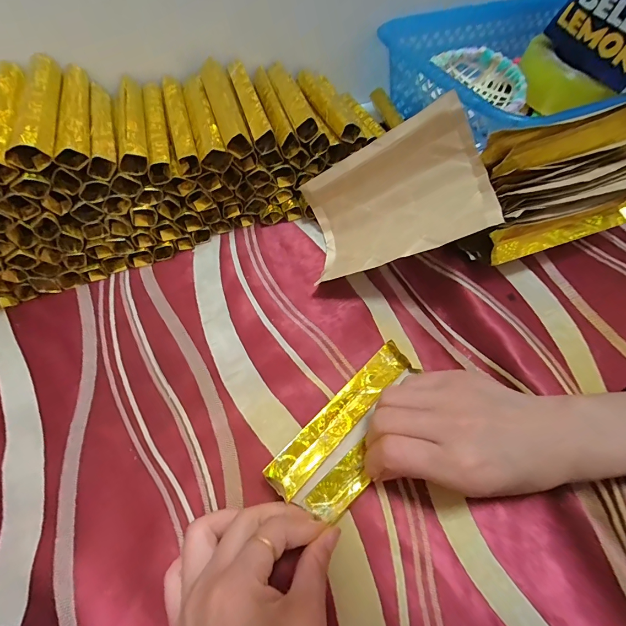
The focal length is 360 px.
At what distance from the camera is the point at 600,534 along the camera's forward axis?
0.224m

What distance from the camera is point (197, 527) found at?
8.12 inches

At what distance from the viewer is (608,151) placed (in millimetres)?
299

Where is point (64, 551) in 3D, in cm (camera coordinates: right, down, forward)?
(-15.5, 14.9, 22.2)

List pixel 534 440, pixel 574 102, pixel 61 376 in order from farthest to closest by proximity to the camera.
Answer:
1. pixel 574 102
2. pixel 61 376
3. pixel 534 440

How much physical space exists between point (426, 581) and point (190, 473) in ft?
0.539

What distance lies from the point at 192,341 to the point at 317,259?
138mm

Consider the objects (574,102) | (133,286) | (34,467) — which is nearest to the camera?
(34,467)

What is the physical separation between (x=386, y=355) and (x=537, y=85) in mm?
413

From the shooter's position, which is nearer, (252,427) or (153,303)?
(252,427)

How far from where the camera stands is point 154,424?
0.873ft

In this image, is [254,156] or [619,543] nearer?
[619,543]

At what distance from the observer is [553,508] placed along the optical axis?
23.2cm

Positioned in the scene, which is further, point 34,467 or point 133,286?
point 133,286

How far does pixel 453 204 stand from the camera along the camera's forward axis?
29.1cm

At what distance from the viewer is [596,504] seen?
228 mm

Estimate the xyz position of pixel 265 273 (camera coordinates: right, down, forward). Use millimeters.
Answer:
(-45, -37, 337)

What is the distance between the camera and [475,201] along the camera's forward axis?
278 mm

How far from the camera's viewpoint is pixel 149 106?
325 mm

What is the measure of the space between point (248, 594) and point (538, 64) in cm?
58.2

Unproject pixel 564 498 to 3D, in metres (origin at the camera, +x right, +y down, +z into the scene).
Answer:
(0.167, 0.123, 0.235)

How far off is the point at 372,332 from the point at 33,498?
269mm

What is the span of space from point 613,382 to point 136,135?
0.408 m
